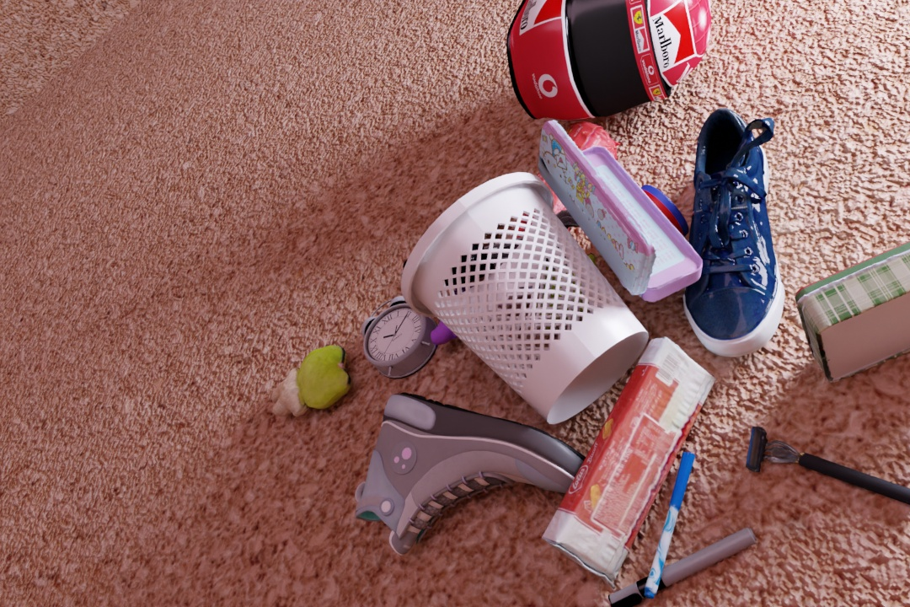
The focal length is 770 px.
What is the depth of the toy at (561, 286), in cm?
90.5
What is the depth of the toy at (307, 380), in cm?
99.3
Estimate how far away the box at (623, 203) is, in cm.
79.1
